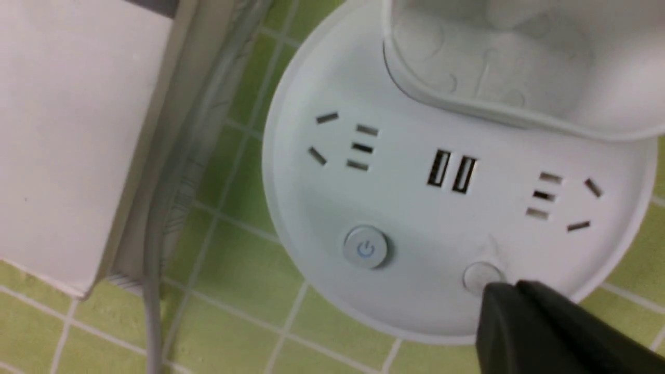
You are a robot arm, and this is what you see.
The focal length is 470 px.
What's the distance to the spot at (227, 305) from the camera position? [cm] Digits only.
21
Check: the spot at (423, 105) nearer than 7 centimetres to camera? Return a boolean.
False
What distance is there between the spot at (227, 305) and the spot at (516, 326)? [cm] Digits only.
15
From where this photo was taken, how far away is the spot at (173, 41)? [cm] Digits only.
16
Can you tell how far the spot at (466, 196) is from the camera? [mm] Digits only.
163
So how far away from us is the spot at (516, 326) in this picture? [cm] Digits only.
9
